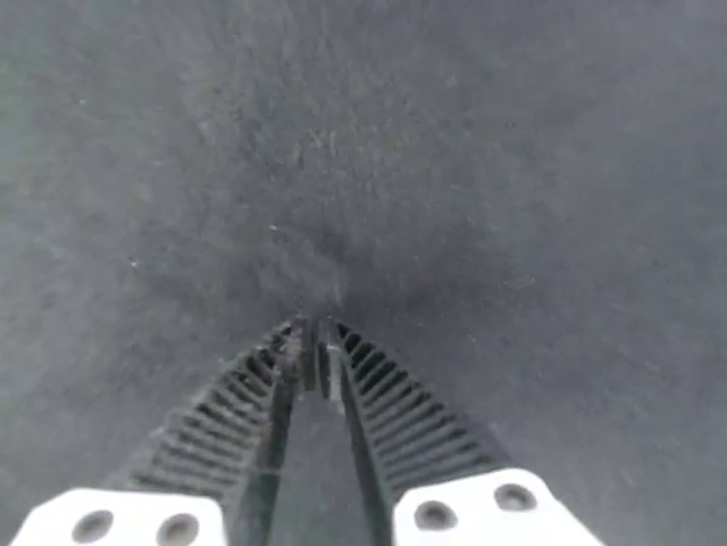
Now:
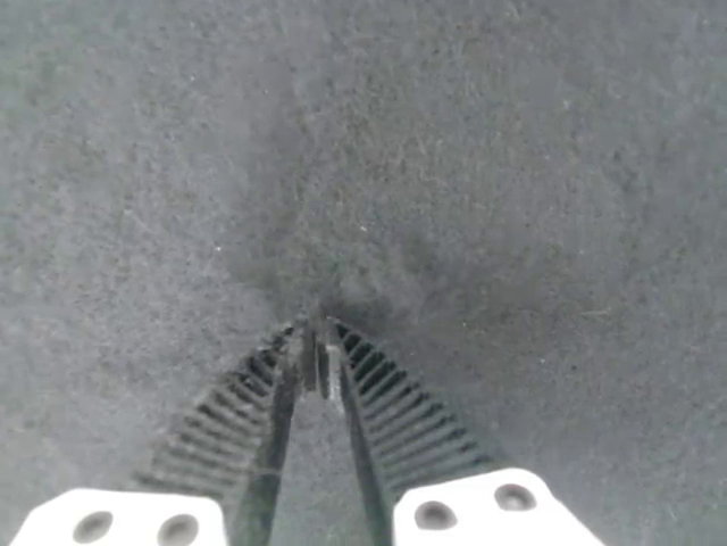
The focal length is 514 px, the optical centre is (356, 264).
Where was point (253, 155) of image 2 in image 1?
[155, 170]
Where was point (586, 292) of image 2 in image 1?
[504, 265]
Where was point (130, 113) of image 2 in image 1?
[31, 145]
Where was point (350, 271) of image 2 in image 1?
[267, 271]
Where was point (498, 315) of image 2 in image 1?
[420, 298]
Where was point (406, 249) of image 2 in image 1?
[318, 243]
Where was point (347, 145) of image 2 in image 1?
[244, 148]
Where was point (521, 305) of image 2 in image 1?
[442, 285]
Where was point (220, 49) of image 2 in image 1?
[107, 72]
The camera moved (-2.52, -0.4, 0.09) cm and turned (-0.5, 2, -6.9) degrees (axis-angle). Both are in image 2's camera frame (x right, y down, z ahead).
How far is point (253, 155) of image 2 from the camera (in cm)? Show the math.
Same point in image 1: (155, 170)
Lens distortion: small
With the camera's turn undone = (155, 170) rotated by (0.5, -2, 6.9) degrees = (147, 139)
Disparity in x = 147 − 253 = -106 px
Pixels from centre = 147 − 356 = -209 px
Depth = (focal length × move right − pixels from centre × move ahead) / disparity = (514 × (-2.52) − (-209) × 0.09) / (-106) = (-1295.28 − (-18.81)) / (-106) = -1276.47 / (-106) = 12.0 cm
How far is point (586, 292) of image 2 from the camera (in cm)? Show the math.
Same point in image 1: (504, 265)
Lens distortion: small
With the camera's turn undone = (504, 265) rotated by (0.5, -2, 6.9) degrees = (484, 277)
Disparity in x = 484 − 586 = -102 px
Pixels from centre = 484 − 356 = 128 px
Depth = (focal length × move right − pixels from centre × move ahead) / disparity = (514 × (-2.52) − 128 × 0.09) / (-102) = (-1295.28 − 11.52) / (-102) = -1306.8 / (-102) = 12.8 cm
